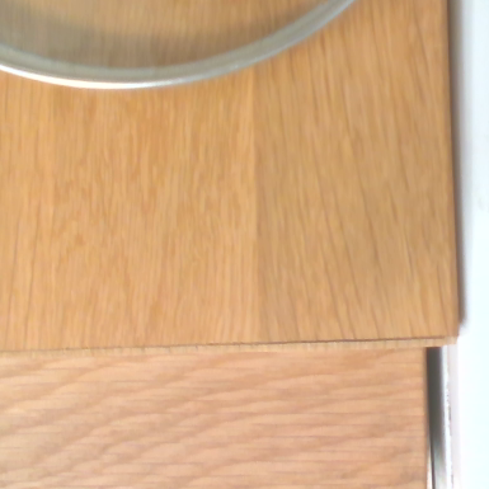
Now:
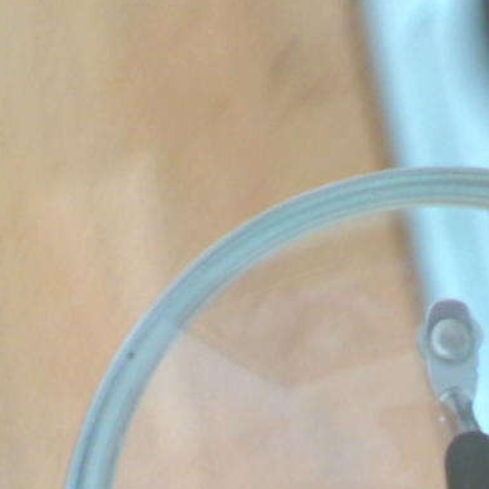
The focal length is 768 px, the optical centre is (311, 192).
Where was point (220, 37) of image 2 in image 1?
out of view
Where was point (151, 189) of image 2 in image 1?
out of view
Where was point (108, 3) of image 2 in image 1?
out of view
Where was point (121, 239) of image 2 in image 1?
out of view
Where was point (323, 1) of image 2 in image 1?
out of view
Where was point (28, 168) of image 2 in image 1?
out of view
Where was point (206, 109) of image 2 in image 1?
out of view
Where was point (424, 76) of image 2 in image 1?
out of view
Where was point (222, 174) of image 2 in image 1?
out of view
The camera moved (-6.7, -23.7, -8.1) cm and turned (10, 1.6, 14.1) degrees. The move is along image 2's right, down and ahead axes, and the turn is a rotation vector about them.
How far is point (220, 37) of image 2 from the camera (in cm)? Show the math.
Same point in image 1: out of view, so can't triangulate
Depth ≈ 36.1 cm
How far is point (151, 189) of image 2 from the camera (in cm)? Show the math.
Same point in image 1: out of view, so can't triangulate
Depth ≈ 35.6 cm
